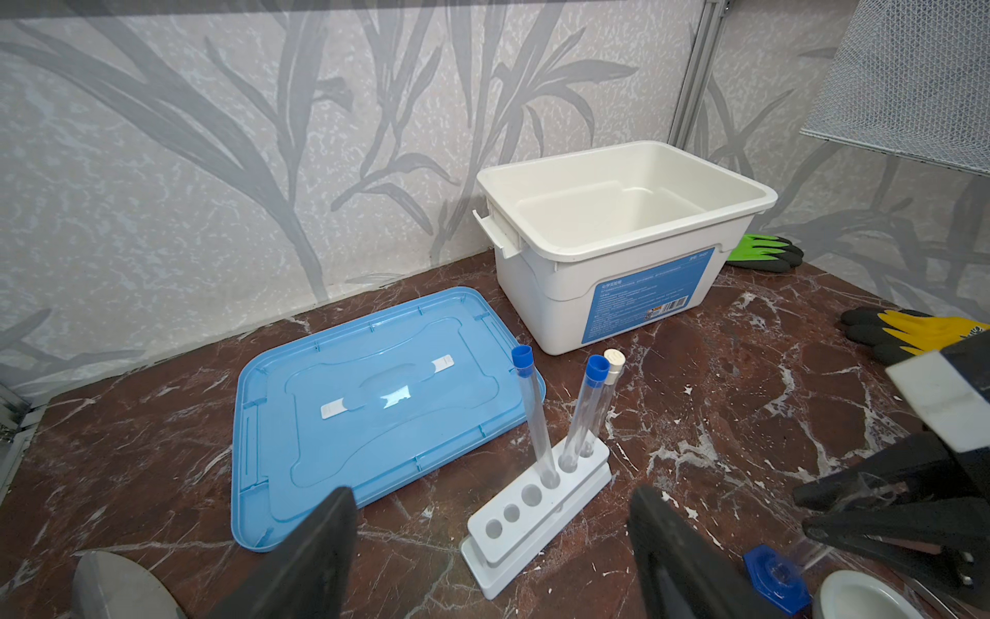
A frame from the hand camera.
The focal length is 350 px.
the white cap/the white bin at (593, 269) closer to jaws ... the white cap
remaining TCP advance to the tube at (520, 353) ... 6 in
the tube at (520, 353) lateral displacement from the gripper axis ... right by 1 in
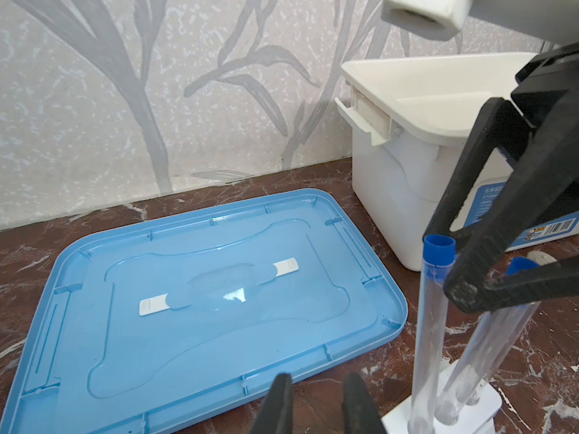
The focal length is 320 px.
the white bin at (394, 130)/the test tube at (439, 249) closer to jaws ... the test tube
